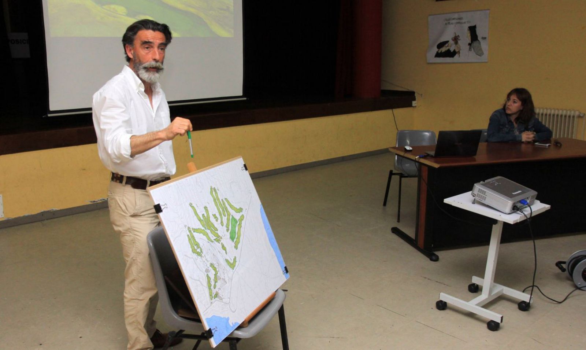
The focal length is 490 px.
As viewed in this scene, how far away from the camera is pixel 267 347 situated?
7.69 feet

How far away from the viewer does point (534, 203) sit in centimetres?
259

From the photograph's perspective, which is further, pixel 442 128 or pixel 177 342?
pixel 442 128

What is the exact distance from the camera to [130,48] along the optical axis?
6.64ft

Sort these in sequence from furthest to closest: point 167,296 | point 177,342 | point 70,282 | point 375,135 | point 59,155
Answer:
point 375,135
point 59,155
point 70,282
point 177,342
point 167,296

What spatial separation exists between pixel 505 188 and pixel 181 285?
5.48ft

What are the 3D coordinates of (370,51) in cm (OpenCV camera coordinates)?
(104, -166, 655)

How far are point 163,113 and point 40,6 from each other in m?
2.58

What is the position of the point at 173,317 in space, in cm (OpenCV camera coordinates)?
(-46, 54, 185)

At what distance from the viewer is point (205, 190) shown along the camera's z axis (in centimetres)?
187

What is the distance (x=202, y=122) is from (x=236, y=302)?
3392 millimetres

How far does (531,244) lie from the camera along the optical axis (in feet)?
11.8

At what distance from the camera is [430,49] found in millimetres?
6699

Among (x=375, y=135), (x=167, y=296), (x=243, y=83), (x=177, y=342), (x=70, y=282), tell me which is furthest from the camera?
(x=375, y=135)

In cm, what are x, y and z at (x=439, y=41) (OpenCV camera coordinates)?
(197, -180, 655)

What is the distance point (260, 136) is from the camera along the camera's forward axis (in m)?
5.53

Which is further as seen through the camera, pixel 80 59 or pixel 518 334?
pixel 80 59

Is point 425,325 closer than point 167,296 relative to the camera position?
No

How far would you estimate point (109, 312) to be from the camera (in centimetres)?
272

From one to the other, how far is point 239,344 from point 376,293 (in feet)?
3.02

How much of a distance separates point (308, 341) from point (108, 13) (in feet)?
11.2

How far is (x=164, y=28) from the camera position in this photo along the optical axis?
2.06m

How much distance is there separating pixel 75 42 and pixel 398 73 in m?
4.57
